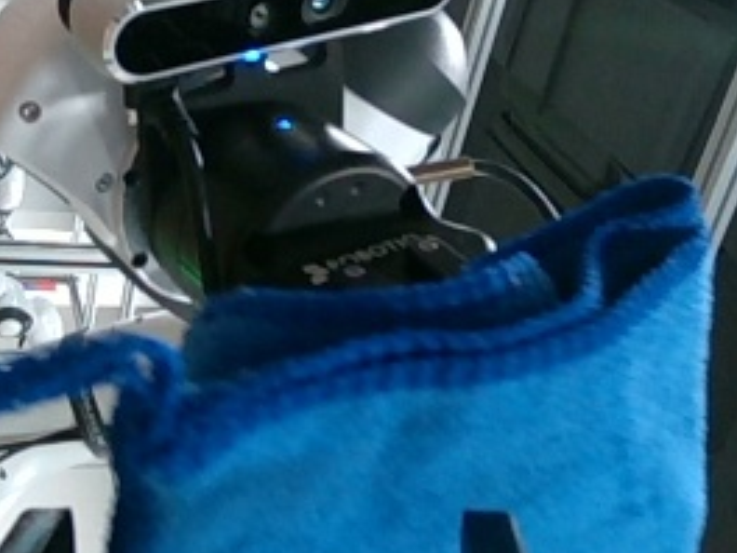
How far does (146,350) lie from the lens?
6.13 inches

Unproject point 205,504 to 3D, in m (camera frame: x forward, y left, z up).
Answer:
(0.157, 0.023, -0.032)

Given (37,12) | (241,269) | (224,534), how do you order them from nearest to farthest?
(224,534)
(241,269)
(37,12)

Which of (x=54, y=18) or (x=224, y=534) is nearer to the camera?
(x=224, y=534)

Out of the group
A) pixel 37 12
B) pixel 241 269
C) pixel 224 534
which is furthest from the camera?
pixel 37 12

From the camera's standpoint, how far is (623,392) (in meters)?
0.181

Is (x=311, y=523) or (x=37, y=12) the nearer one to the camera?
(x=311, y=523)

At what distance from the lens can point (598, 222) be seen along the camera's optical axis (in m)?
0.185

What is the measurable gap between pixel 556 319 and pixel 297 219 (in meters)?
0.116

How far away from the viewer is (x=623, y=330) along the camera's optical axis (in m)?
0.176

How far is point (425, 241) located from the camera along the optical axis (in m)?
0.284

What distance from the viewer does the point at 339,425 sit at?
0.164 meters

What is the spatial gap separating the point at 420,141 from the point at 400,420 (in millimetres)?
221

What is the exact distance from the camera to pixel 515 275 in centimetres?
17.6

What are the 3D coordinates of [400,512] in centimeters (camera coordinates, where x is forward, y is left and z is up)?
(17.3, -0.5, -3.7)

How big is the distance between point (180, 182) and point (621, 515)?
15.7 cm

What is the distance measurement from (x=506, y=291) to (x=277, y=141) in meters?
0.130

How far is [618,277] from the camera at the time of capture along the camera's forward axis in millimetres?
183

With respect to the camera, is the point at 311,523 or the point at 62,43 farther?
the point at 62,43

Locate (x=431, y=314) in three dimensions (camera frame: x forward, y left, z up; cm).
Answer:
(17.1, -1.0, -0.6)

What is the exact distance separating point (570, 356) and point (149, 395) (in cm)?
6.6

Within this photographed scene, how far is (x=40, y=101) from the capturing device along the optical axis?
0.992ft

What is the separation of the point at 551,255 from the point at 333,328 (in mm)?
41
